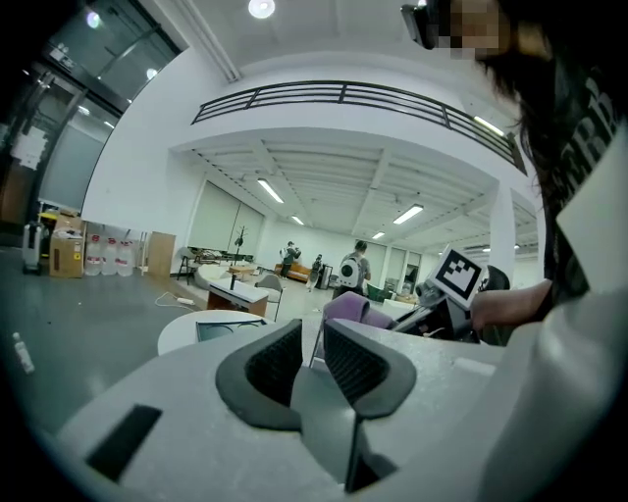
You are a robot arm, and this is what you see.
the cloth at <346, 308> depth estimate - 0.19 m
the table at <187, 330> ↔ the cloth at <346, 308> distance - 0.58 m
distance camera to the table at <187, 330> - 0.40 m
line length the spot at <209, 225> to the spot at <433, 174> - 5.24 m
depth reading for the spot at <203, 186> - 3.12 m
